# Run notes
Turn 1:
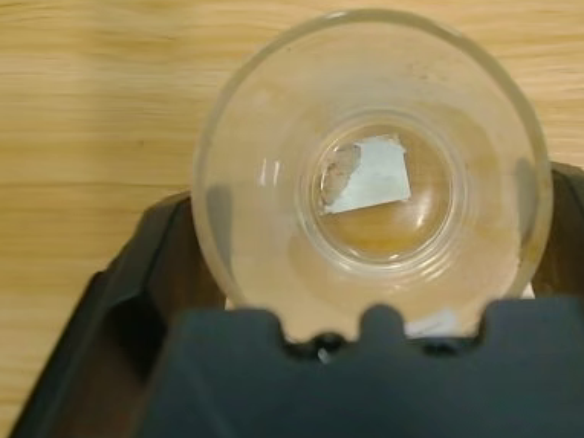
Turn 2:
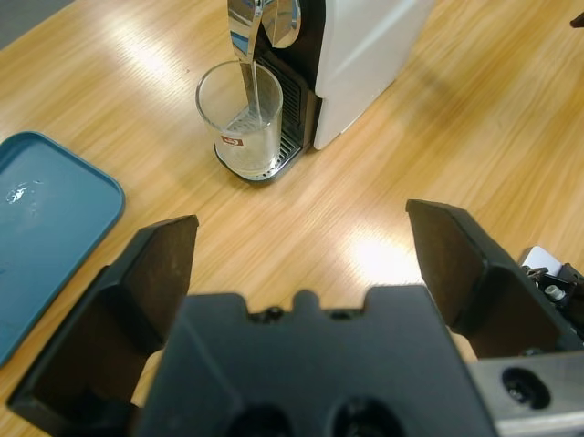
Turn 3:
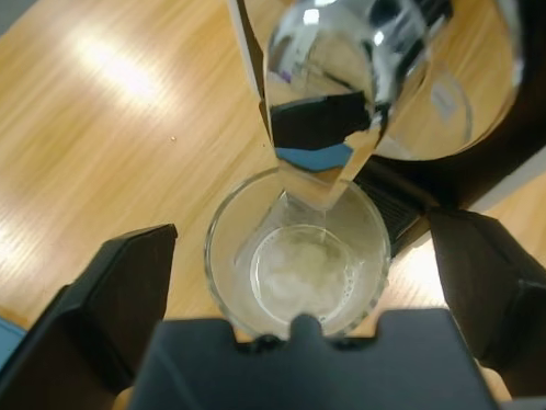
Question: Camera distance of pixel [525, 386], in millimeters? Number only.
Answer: 69

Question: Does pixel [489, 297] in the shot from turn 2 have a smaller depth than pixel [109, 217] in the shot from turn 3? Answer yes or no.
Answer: yes

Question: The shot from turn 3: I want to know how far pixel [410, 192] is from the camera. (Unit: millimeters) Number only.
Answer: 117

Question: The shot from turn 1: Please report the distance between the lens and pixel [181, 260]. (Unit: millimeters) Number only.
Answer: 102

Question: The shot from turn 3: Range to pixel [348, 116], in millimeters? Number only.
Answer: 67

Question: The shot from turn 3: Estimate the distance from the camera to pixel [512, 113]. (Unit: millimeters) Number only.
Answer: 73

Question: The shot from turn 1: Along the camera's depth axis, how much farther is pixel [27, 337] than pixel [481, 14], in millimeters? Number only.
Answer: 50

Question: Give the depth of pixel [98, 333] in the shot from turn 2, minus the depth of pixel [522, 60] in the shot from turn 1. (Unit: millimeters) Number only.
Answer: -85

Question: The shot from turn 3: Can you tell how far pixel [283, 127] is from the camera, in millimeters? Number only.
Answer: 78

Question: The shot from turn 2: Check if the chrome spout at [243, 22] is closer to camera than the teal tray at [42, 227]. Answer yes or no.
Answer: yes

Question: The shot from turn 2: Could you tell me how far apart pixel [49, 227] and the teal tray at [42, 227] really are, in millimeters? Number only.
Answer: 8

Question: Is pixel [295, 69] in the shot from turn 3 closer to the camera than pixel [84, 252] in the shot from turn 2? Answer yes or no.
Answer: yes

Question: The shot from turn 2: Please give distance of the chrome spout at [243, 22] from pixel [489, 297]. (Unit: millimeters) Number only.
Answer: 212

